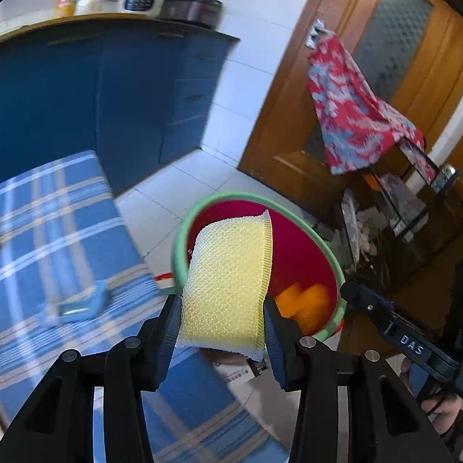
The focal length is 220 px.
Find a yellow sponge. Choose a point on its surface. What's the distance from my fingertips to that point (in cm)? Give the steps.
Where the fingertips would meet: at (222, 300), depth ≈ 13.1 cm
Yellow sponge: at (224, 293), depth ≈ 12.1 cm
Forward = object depth - fingertip depth = 12.1 - 13.1 = -1.0 cm
Right of the fingertips ≈ 0.1 cm
Down from the fingertips ≈ -0.7 cm
Straight-line distance = √(forward² + right² + down²) = √((-1.0)² + 0.1² + (-0.7)²) = 1.2 cm
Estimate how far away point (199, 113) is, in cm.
108.0
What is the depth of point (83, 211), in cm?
21.8
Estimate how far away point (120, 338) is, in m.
0.16
